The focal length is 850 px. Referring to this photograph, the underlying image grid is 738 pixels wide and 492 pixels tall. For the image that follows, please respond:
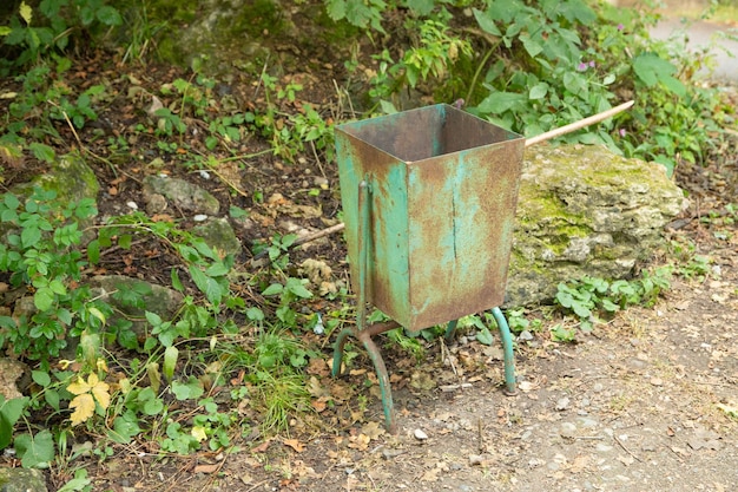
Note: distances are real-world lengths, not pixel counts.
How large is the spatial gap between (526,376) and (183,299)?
160 cm

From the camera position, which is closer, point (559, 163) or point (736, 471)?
point (736, 471)

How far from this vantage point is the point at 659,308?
14.1ft

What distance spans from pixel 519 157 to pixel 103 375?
1823mm

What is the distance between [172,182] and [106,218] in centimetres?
42

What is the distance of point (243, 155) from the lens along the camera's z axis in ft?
16.0

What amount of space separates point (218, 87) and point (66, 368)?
218 cm

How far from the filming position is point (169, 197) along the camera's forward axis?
4.42 meters

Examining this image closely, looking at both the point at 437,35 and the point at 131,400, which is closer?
the point at 131,400

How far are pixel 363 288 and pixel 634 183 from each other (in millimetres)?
1762

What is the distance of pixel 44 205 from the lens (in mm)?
3367

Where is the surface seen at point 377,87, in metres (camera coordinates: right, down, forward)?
(0.05, -0.96, 5.15)

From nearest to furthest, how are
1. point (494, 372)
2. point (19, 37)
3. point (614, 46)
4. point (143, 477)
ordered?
point (143, 477) < point (494, 372) < point (19, 37) < point (614, 46)

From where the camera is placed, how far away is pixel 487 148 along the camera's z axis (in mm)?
3080

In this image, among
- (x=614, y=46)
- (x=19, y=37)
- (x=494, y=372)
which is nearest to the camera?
(x=494, y=372)

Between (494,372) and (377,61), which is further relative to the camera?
(377,61)

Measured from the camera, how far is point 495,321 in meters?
3.97

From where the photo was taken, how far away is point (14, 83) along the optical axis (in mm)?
4895

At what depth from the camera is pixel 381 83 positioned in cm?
521

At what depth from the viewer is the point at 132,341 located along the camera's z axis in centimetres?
360

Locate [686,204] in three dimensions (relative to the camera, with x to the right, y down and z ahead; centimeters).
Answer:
(197, -26, 525)

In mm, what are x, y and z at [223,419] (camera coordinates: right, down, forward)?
(-586, 698, 3416)

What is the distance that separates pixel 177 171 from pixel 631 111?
298 cm
